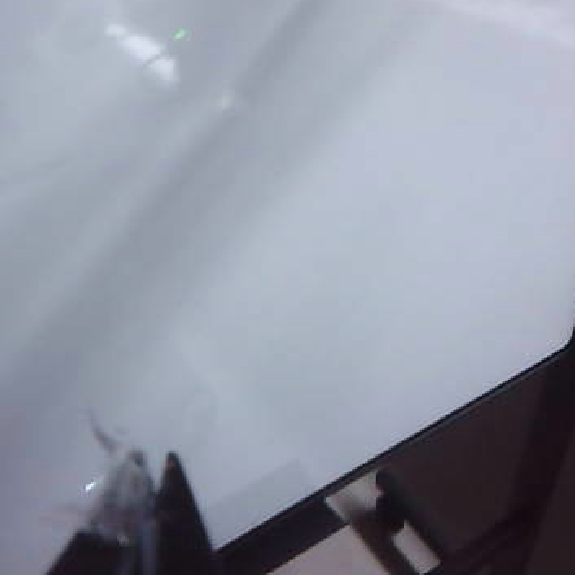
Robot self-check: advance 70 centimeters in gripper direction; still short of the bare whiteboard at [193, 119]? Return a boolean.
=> false
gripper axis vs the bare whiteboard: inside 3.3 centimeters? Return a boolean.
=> false
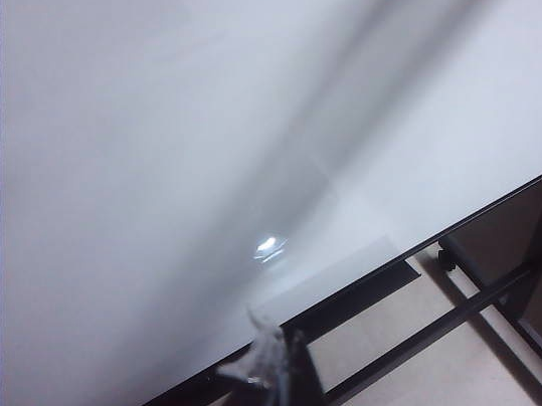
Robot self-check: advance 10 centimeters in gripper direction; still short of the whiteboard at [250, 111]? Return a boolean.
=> true
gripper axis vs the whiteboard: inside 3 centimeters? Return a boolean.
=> false
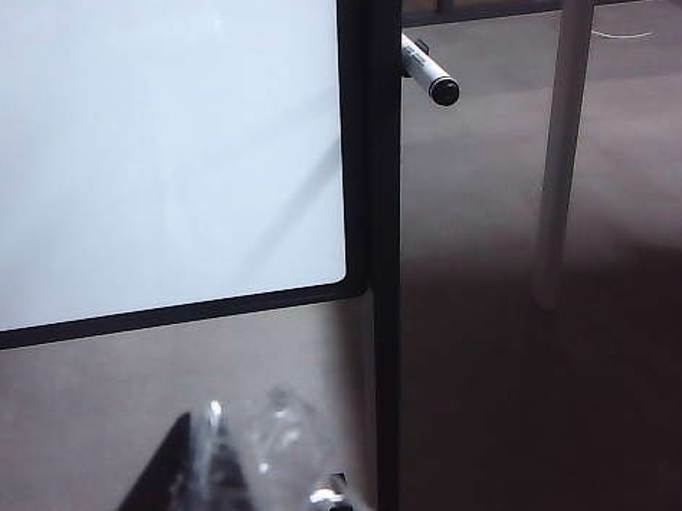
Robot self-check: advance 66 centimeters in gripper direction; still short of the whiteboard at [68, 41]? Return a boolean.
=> false
